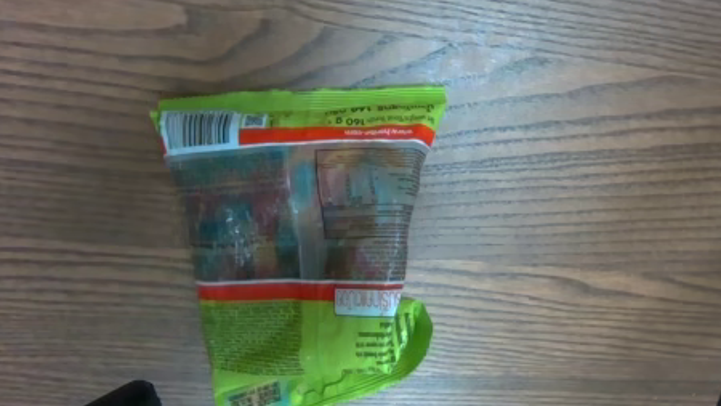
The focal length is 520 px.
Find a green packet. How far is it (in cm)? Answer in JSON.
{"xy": [295, 162], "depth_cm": 24.5}
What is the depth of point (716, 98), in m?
0.31
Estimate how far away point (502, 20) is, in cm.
27.8
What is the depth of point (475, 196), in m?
0.30
